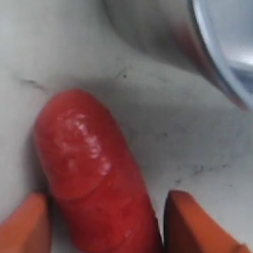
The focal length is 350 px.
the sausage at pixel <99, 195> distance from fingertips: 2.5 cm
